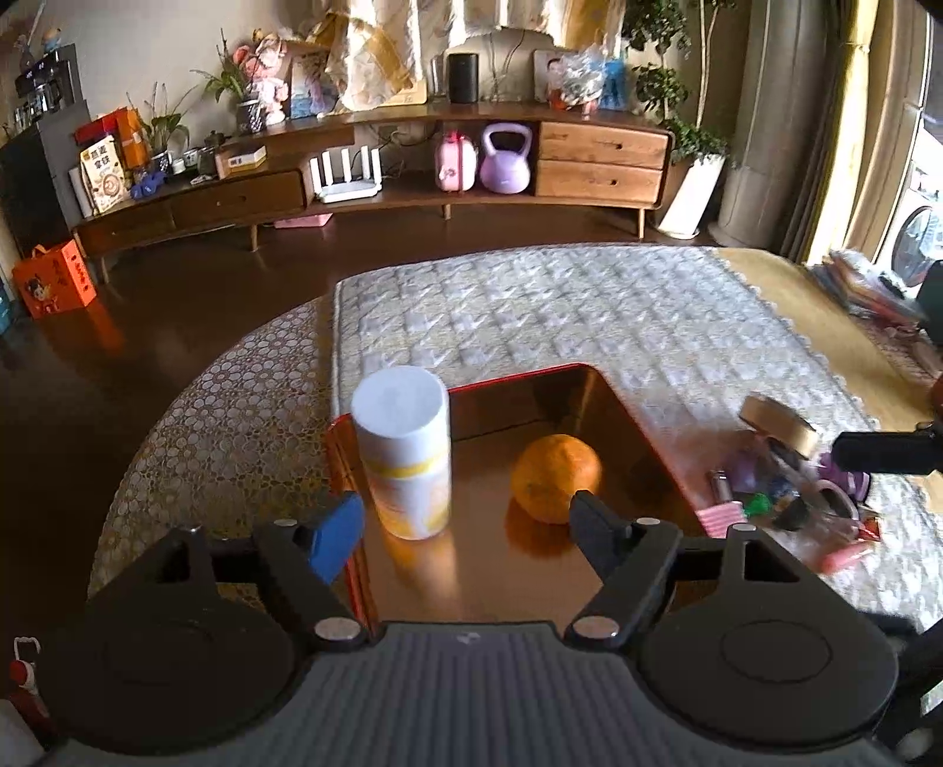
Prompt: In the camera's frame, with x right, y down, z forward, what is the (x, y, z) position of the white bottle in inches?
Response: (-1.1, 0.9, 7.4)

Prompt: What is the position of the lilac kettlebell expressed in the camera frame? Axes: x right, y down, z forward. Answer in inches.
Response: (5.4, -32.1, 54.7)

